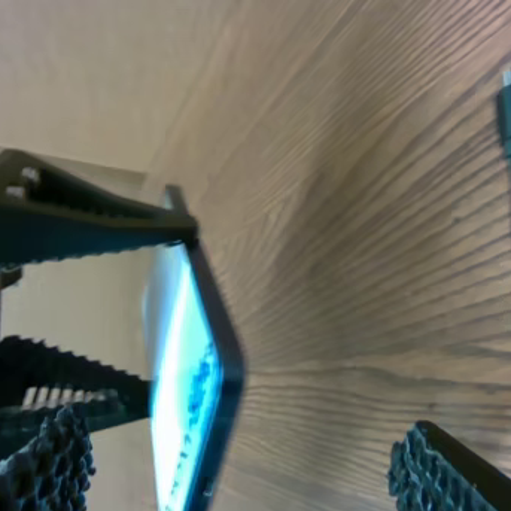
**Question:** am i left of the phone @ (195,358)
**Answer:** No.

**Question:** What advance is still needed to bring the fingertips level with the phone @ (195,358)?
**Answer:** 0.040 m.

